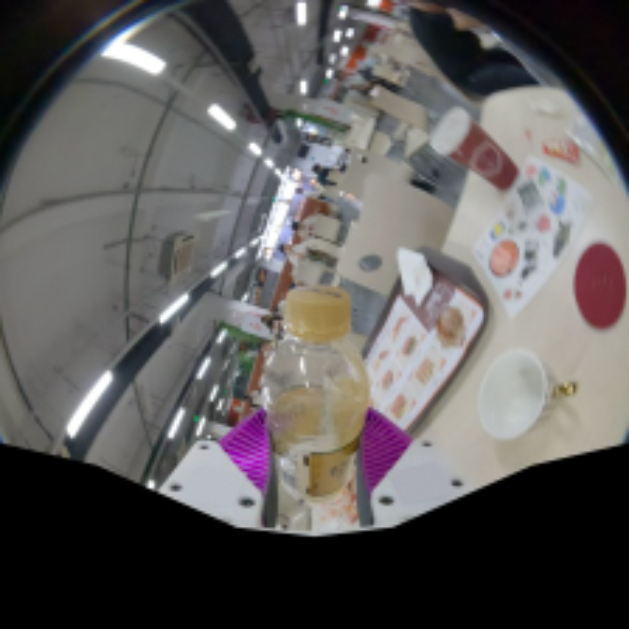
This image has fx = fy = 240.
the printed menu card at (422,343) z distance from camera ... 40 cm
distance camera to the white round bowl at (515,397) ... 17 cm
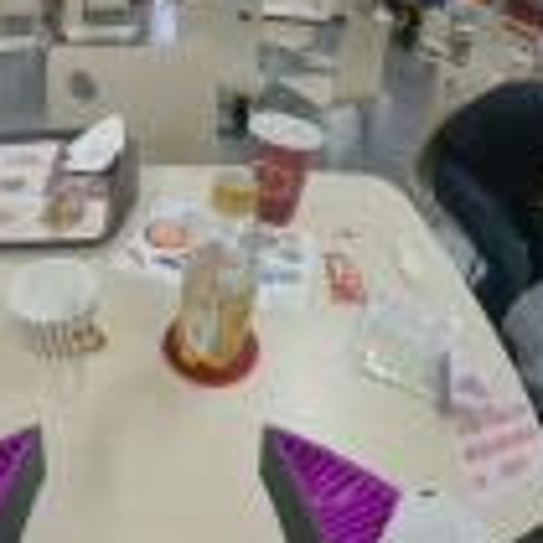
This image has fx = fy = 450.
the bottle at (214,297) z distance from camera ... 32 cm
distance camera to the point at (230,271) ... 31 cm
